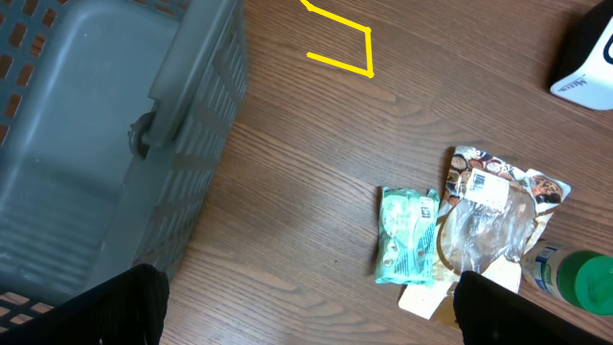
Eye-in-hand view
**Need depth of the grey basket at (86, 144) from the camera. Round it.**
~15 inches.

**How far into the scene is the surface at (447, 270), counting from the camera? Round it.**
~15 inches.

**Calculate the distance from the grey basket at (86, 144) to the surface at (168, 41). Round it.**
~6 inches.

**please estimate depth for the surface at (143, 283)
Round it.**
~3 inches.

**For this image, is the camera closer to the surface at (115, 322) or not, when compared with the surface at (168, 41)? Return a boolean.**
True

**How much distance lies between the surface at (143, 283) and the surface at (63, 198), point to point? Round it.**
~15 inches.

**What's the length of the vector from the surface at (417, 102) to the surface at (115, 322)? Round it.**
~16 inches.

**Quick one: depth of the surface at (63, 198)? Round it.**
~15 inches.

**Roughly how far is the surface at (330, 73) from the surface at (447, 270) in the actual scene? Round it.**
~12 inches.

